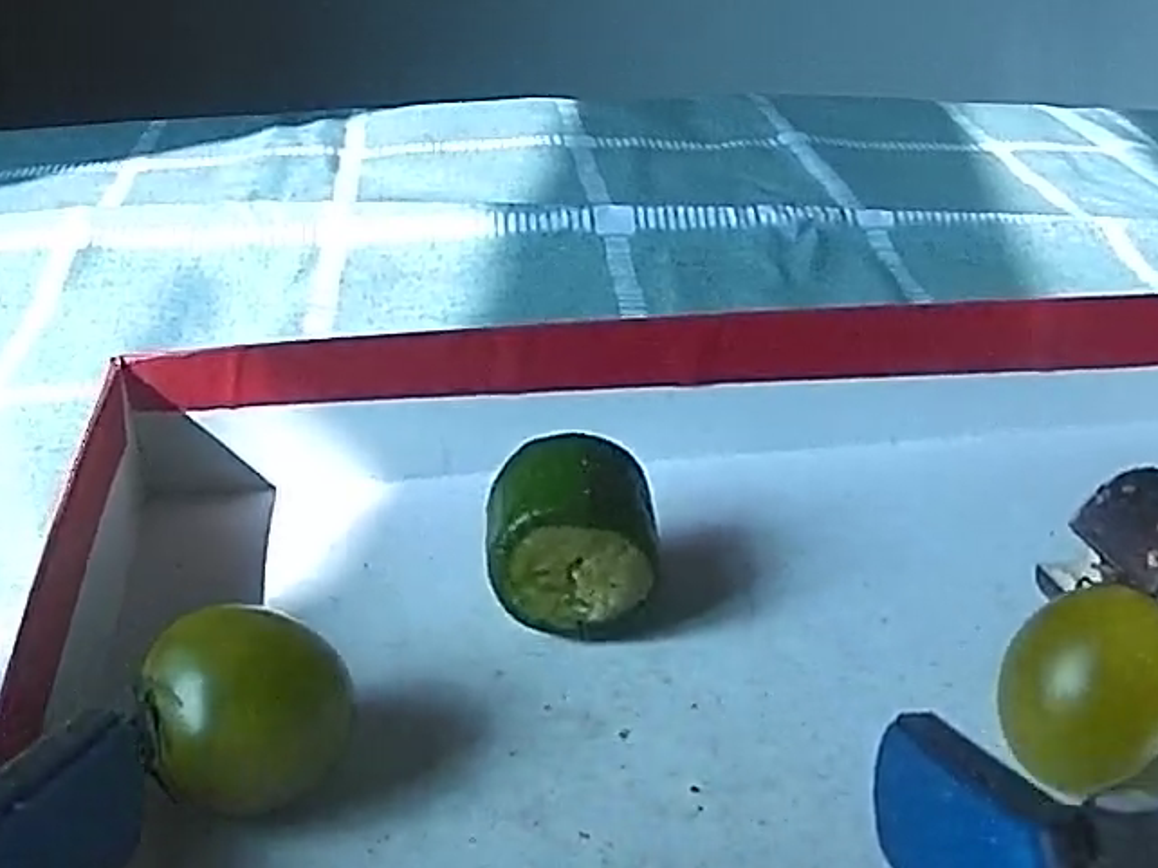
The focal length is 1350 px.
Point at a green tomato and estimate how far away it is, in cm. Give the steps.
Position in the image: (244, 710)
Endpoints: (226, 606), (273, 813)
Size in the image = √((273 − 226)² + (813 − 606)²) = 212 px
Physical size ≈ 3.4 cm
Depth = focal length × physical size ÷ size in the image = 1350 × 3.4 ÷ 212 = 21.7 cm
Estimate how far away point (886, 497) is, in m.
0.30
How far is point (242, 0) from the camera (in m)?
1.16
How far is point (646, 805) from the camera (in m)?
0.22
